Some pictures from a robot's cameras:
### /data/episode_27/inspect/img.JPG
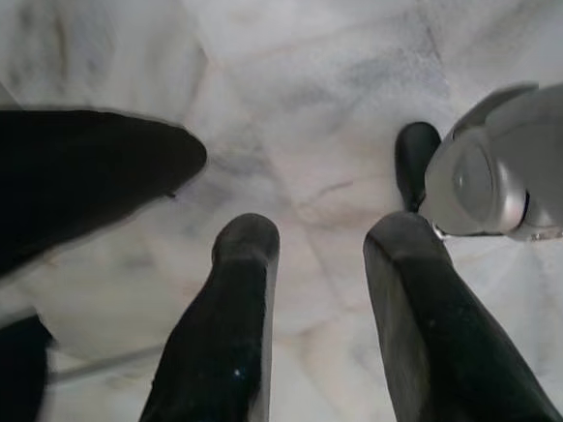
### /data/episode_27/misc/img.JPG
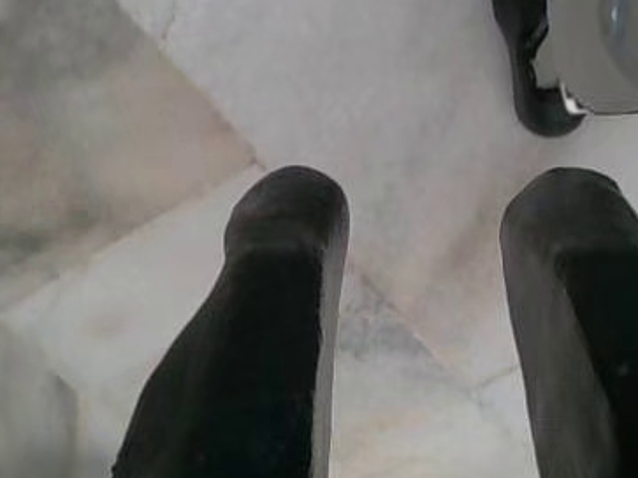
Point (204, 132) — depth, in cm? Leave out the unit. 59.1
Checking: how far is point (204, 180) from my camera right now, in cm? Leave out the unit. 60.4
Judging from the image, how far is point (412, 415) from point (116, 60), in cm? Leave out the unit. 40.6
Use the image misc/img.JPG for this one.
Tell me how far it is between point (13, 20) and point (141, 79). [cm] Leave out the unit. 11.5
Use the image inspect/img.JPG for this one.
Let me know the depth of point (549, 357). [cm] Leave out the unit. 60.2
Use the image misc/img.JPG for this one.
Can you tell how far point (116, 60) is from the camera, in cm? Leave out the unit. 57.9
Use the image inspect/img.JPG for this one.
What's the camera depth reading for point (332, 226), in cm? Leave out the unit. 59.1
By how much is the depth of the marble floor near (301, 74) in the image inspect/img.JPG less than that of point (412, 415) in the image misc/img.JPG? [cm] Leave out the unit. 10.9
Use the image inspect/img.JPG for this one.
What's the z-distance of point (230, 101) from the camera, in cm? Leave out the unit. 56.9
